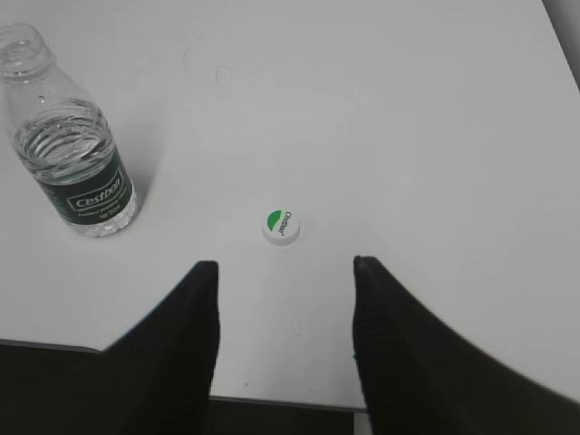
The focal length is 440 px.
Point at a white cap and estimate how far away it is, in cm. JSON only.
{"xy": [281, 226], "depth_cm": 36.1}
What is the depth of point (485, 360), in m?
0.073
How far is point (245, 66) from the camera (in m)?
0.479
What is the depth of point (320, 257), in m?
0.360
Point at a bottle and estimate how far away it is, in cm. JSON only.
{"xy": [63, 142], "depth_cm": 28.5}
